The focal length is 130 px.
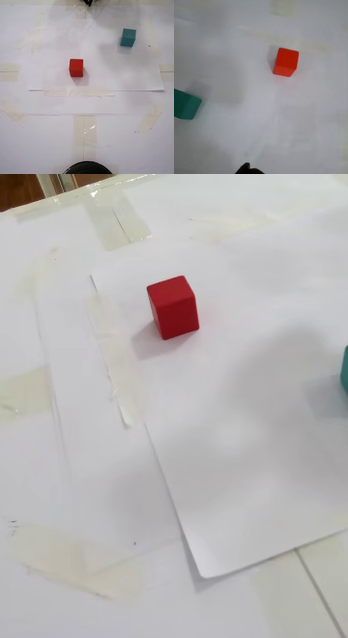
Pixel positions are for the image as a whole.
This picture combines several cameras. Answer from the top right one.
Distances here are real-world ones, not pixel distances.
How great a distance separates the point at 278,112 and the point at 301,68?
0.283 feet

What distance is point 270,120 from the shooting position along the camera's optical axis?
0.619ft

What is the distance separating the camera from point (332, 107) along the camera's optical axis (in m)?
0.208

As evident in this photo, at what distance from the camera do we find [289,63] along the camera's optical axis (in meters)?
0.195

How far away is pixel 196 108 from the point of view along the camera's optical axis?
0.580ft

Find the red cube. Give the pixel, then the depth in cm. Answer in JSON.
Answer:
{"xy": [285, 61], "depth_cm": 19.5}

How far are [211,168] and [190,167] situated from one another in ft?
0.093

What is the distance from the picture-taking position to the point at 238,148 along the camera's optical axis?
173 mm

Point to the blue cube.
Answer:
(178, 103)

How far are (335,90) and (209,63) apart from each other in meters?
0.211

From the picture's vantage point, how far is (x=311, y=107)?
0.203 metres

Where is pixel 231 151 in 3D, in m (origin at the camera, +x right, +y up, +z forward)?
(-0.041, -0.092, 0.171)

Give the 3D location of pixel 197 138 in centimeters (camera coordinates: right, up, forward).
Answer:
(-9.0, -7.3, 17.1)

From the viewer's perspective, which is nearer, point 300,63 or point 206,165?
point 206,165

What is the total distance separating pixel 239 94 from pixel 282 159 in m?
0.113

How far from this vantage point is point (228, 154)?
0.170 metres

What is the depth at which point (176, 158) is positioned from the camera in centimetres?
16.1
